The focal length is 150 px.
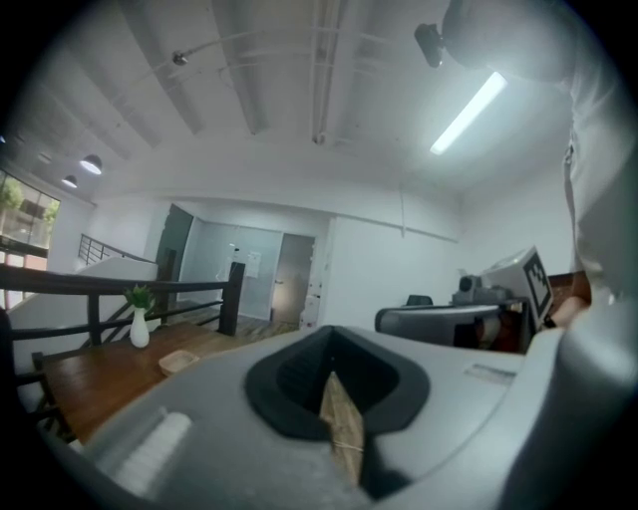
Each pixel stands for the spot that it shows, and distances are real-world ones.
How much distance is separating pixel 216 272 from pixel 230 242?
0.979m

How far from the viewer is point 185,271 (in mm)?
3439

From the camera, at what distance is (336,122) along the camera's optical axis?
1.905 metres

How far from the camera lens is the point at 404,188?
2.434m

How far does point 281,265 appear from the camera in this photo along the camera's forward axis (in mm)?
4184

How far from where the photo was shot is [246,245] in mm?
4094

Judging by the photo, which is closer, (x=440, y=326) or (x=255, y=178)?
(x=440, y=326)

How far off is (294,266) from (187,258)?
10.623 feet

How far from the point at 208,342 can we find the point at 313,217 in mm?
4058

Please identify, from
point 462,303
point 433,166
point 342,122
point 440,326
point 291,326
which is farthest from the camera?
point 291,326

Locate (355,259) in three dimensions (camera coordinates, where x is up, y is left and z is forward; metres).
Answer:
(-0.113, -0.437, 2.184)

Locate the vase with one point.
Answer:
(139, 328)

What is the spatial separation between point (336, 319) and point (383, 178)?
245.9cm

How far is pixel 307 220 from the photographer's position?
14.484 ft

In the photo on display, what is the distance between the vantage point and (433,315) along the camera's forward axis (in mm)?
99

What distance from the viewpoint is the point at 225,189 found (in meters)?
2.115

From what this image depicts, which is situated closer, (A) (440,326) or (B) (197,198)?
(A) (440,326)

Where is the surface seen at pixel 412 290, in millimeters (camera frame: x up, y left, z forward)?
(-620, -1385, 2181)
